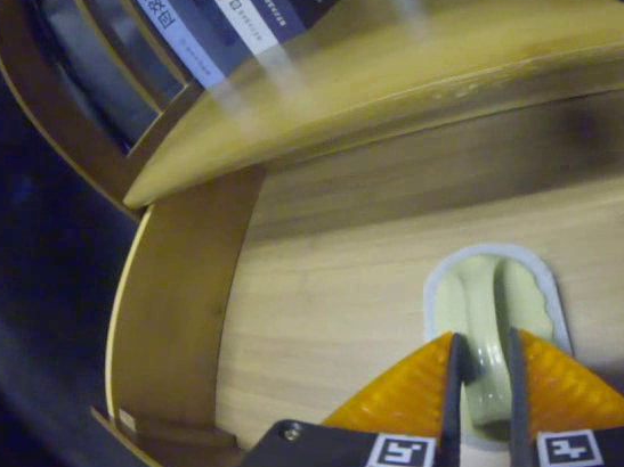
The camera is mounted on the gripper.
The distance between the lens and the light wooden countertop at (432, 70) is 142 mm.
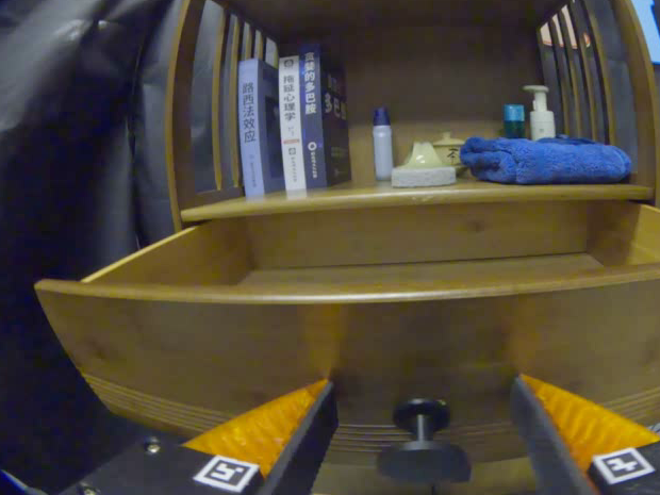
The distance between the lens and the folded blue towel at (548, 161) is 289 mm.
